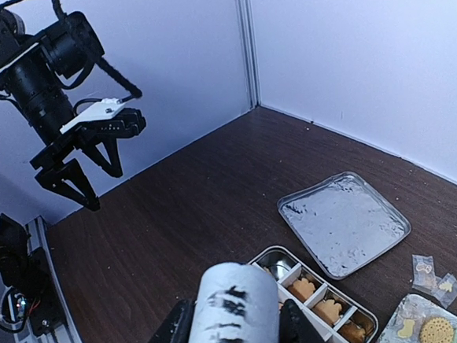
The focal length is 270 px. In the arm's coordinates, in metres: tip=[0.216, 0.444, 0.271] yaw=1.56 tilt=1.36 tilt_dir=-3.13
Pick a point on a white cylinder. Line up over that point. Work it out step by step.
White cylinder: at (236, 296)
Going straight down, the gripper lands at: (236, 311)
Offset right in the image: about 0.004 m
Offset up in the image: about -0.011 m, after correcting for the viewing angle (in raw pixels, the point is above the landing spot)
Image right, in the arm's axes = (cos(yaw), sin(yaw)) = (cos(1.56), sin(1.56)) = (0.011, 1.000)
Image up, in the arm's axes = (-sin(yaw), cos(yaw)) = (-1.000, 0.011)
Move = offset right * image right + offset up * image up = 0.004 * (0.011, 1.000) + (-0.011) * (-1.000, 0.011) = (0.011, 0.004) m
Target = tip + move = (0.216, 0.444) + (0.011, 0.004) = (0.227, 0.448) m
Length of the move = sqrt(0.011^2 + 0.004^2) = 0.012 m
Lined up before the move (within 0.02 m)? 0.012 < 0.02, so yes
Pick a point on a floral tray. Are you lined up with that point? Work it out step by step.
Floral tray: at (393, 340)
Going straight down, the gripper lands at: (236, 311)
Offset right in the image: about 0.170 m
Offset up in the image: about 0.031 m, after correcting for the viewing angle (in raw pixels, the point is below the landing spot)
Image right, in the arm's axes = (cos(yaw), sin(yaw)) = (cos(1.56), sin(1.56)) = (0.011, 1.000)
Image up, in the arm's axes = (-sin(yaw), cos(yaw)) = (-1.000, 0.011)
Move = offset right * image right + offset up * image up = 0.170 * (0.011, 1.000) + 0.031 * (-1.000, 0.011) = (-0.029, 0.170) m
Target = tip + move = (0.216, 0.444) + (-0.029, 0.170) = (0.187, 0.614) m
Length of the move = sqrt((-0.029)^2 + 0.170^2) = 0.172 m
Lined up (within 0.02 m)? 0.172 >= 0.02, so no
